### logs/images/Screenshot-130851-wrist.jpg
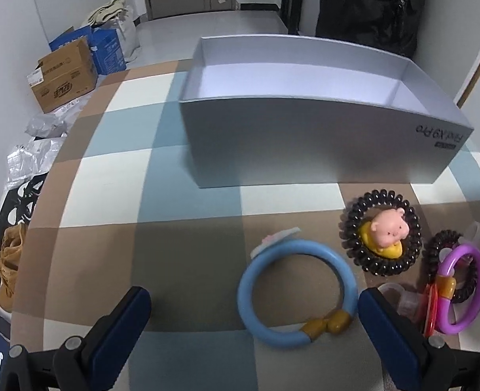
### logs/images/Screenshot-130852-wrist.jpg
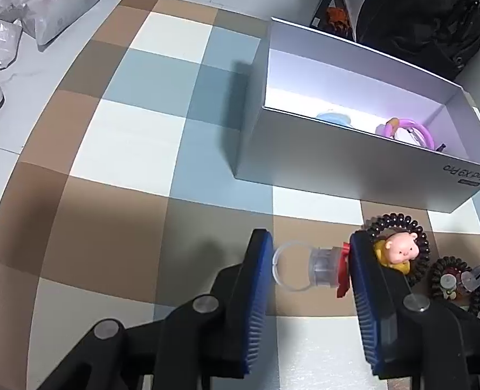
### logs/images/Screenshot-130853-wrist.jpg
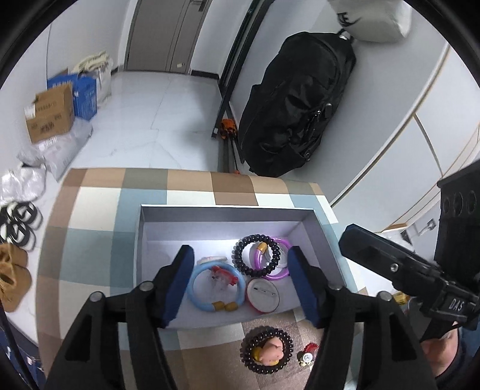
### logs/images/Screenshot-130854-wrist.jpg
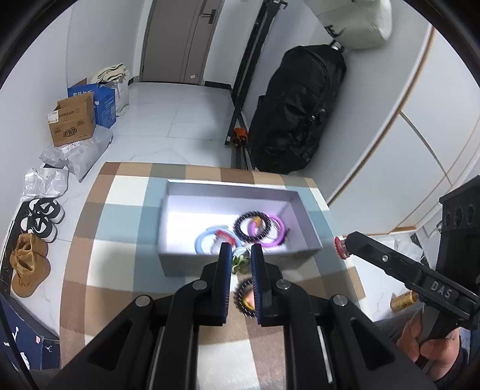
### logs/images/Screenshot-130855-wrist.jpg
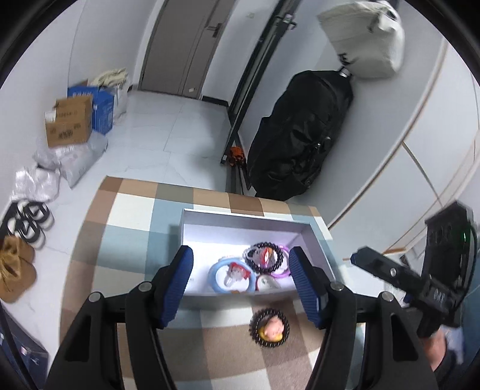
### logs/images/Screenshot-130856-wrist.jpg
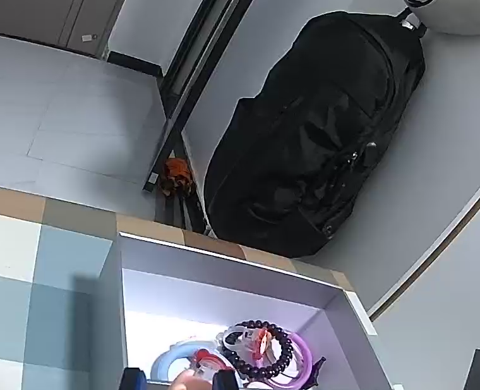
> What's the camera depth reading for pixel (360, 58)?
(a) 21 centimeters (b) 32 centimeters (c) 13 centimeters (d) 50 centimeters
(d)
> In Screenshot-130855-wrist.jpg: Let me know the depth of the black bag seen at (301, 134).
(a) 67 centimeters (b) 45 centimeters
(b)
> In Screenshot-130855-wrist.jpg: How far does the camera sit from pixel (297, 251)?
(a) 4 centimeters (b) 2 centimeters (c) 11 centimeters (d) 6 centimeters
(c)
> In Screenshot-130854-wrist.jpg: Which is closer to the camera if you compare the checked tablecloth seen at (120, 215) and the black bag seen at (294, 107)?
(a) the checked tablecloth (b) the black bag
(a)
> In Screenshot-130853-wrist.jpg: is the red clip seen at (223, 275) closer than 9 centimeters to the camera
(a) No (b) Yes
(a)
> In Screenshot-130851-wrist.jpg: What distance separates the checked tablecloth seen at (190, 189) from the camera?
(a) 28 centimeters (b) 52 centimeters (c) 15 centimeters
(c)
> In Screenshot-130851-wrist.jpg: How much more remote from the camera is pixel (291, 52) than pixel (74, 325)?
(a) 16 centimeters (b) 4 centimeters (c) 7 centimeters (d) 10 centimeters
(c)
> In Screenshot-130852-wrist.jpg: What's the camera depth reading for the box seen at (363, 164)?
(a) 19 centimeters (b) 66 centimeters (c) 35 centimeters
(a)
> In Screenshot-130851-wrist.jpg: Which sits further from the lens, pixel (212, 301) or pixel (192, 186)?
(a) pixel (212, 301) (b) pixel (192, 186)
(b)
